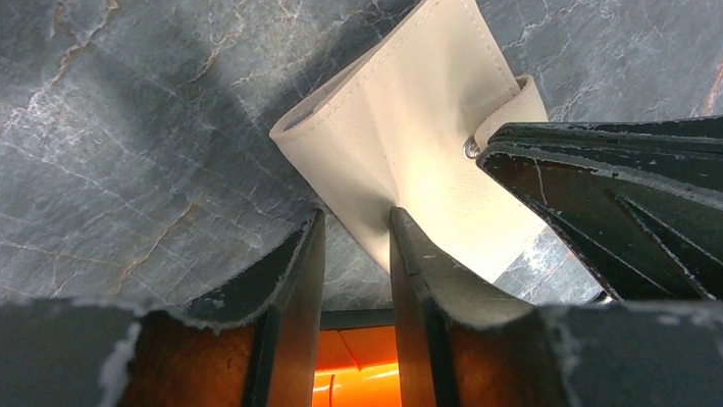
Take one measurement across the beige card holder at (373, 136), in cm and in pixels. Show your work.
Actual size ≈ 8.3 cm
Opposite edges: (350, 231), (529, 77)
Apparent size = √((529 - 350)² + (231 - 77)²) = 236 px
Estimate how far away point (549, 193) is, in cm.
12.4
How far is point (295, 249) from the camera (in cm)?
10.5
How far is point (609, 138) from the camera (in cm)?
11.2
